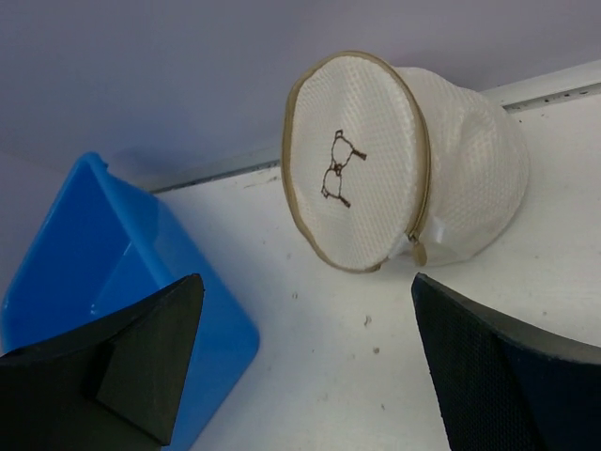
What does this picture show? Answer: A robot gripper's two dark fingers are open above a white surface, with a white zippered mesh bag and a blue bin nearby.
For this image, determine the depth of the laundry bag at (352, 160). Reply in plain English. Answer: The laundry bag at (352, 160) sits about 26.4 cm away.
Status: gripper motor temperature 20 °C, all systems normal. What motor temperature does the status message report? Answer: The reported gripper motor temperature is 20 °C.
Can you measure the spot at pixel (387, 15) to the laundry bag at (352, 160)? Reply in plain English. Answer: Looks like 10.7 cm.
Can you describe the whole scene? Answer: A white mesh bag with a beige zipper edge and a dark glasses-like or bra-like line design sits on a white surface against a plain greyish wall. An open blue plastic bin stands at the left. Two dark gripper fingers reach in from the bottom corners.
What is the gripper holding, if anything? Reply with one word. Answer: Nothing
